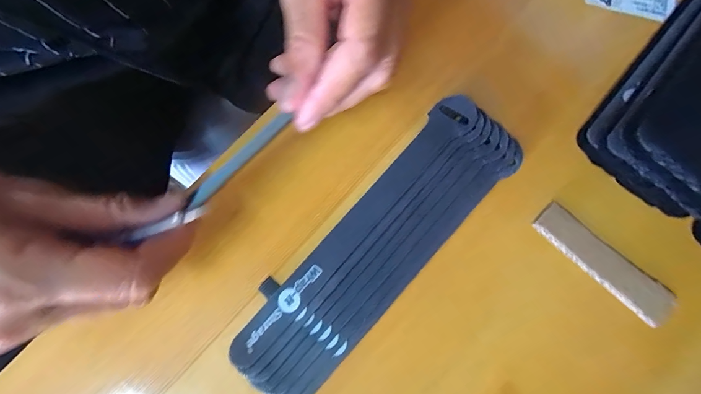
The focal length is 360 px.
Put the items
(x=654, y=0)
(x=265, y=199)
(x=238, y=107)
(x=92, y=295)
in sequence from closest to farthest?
(x=92, y=295), (x=265, y=199), (x=654, y=0), (x=238, y=107)

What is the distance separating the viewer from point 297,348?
0.634ft

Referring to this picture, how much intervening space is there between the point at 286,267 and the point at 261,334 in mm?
38

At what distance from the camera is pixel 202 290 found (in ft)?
0.67

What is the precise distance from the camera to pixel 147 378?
0.21 metres

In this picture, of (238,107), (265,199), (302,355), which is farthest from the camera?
(238,107)

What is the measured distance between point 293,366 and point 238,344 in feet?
0.11

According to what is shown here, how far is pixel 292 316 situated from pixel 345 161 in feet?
0.31

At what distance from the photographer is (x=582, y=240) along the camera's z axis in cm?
20.4

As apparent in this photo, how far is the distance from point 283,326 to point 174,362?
0.216ft

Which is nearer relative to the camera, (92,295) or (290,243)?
(92,295)

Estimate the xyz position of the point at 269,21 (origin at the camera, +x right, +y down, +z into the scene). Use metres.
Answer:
(-0.075, -0.162, 0.329)

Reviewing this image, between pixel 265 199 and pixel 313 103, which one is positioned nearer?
pixel 313 103

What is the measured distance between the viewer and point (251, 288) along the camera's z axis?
0.20 meters

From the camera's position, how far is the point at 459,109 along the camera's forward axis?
8.61 inches

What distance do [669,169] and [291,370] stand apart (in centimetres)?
21.7

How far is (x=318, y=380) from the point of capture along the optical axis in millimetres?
192

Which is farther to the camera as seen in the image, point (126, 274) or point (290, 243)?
point (290, 243)

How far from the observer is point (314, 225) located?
212mm

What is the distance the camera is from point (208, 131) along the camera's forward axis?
17.11 inches

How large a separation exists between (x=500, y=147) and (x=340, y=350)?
0.15 m

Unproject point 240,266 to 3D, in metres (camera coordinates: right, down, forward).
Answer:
(-0.064, 0.040, 0.206)

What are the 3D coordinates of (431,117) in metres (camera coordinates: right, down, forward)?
(0.051, -0.050, 0.223)
